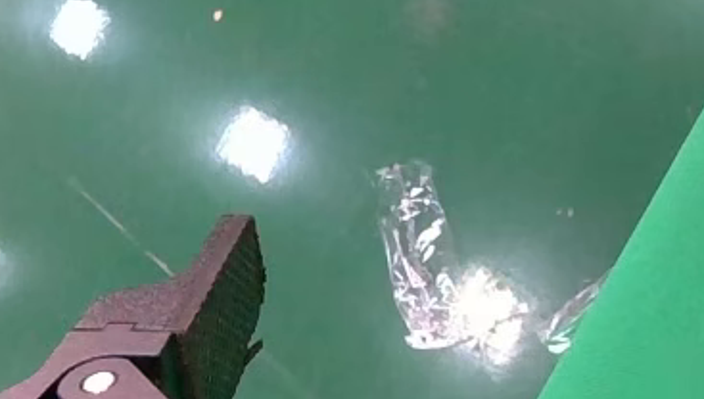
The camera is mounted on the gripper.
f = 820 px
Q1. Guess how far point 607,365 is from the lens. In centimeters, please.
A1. about 28.2 cm

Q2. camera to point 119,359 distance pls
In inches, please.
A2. about 4.4 in

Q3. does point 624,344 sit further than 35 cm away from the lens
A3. no

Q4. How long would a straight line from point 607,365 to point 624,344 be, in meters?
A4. about 0.010 m

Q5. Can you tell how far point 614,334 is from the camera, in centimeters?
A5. about 28.1 cm

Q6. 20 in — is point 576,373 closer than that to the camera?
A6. yes

